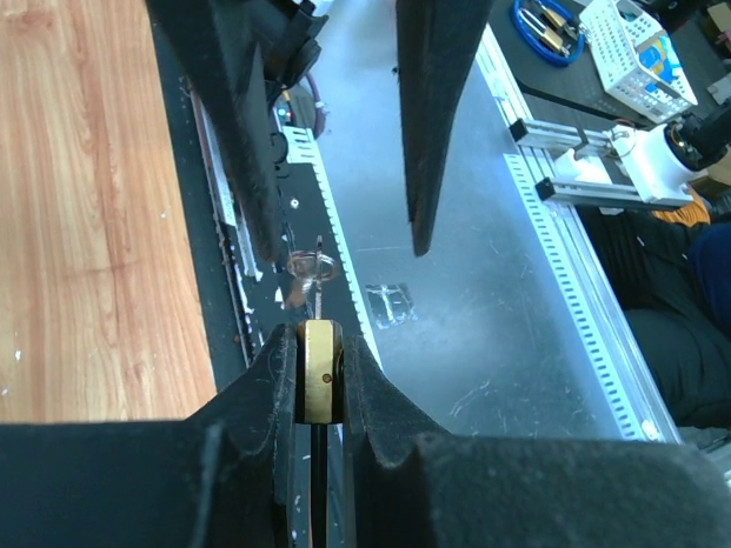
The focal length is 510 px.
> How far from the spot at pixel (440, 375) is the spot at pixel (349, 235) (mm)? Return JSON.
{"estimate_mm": 176}
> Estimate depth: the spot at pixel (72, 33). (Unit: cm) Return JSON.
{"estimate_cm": 46.7}
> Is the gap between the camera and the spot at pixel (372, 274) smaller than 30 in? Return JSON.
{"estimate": true}
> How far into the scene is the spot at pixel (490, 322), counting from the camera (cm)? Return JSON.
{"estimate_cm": 61.1}
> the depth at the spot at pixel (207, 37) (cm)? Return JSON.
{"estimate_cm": 9.8}
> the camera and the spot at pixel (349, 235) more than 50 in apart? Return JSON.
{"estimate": false}
